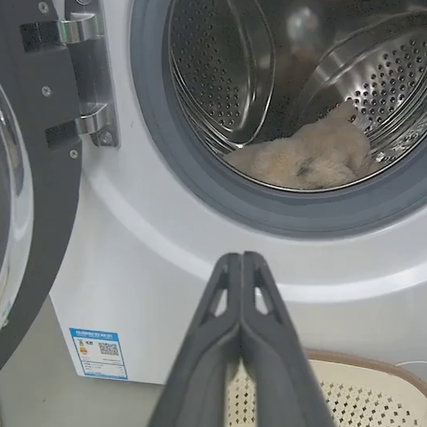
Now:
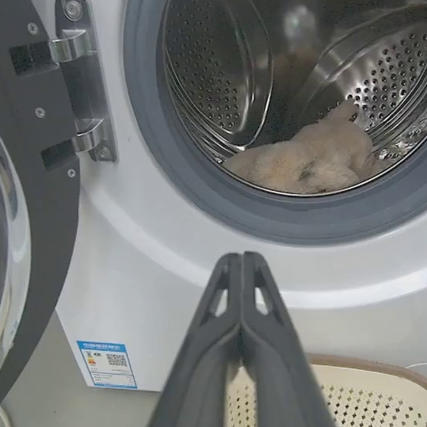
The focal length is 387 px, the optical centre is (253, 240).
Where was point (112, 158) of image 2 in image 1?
[113, 144]
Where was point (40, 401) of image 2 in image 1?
[28, 389]
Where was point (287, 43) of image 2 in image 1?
[289, 44]
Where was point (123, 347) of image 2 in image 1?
[115, 336]
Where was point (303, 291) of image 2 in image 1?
[298, 284]
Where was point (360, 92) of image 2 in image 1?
[360, 95]
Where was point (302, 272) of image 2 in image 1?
[297, 266]
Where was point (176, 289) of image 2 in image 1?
[172, 278]
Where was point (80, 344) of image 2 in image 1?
[72, 331]
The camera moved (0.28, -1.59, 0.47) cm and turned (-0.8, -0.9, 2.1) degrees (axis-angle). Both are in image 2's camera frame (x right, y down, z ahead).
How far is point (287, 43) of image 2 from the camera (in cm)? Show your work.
Same point in image 1: (289, 44)
Lens distortion: small
Without the rotation = (289, 44) rotated by (0.8, 0.9, -2.1) degrees = (288, 36)
Disparity in y = 36 - 43 = -7 px, too small to triangulate
Depth ~ 65.1 cm
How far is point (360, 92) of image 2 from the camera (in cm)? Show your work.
Same point in image 1: (360, 95)
Lens distortion: small
Without the rotation = (360, 95) rotated by (0.8, 0.9, -2.1) degrees = (362, 84)
Disparity in y = 84 - 92 = -8 px, too small to triangulate
Depth ~ 68.8 cm
